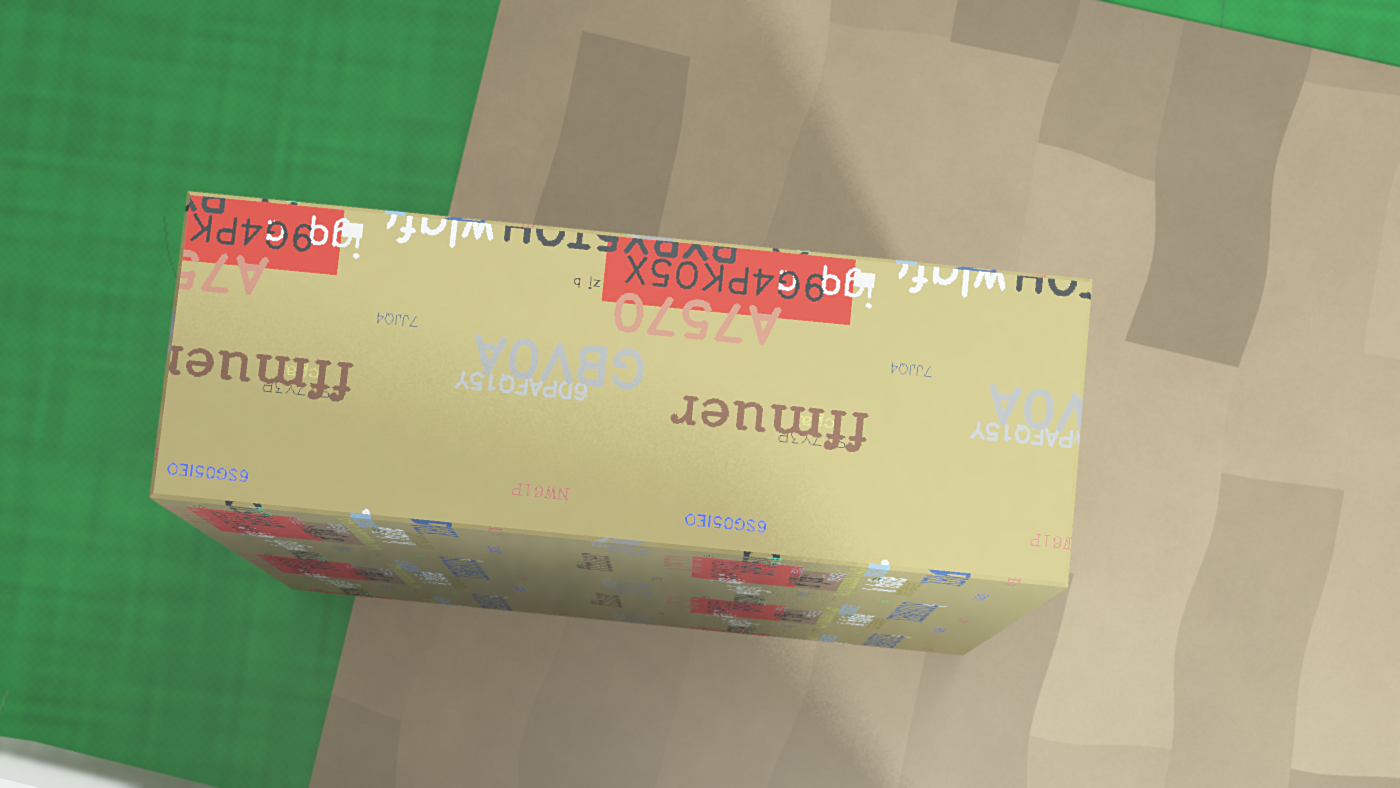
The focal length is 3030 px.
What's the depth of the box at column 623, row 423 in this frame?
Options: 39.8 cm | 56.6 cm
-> 56.6 cm
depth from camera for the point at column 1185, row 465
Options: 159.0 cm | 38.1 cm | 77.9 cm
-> 77.9 cm
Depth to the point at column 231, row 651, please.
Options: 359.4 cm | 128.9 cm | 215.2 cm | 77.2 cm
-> 77.2 cm
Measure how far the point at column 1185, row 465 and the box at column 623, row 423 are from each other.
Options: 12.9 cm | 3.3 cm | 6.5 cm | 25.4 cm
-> 25.4 cm
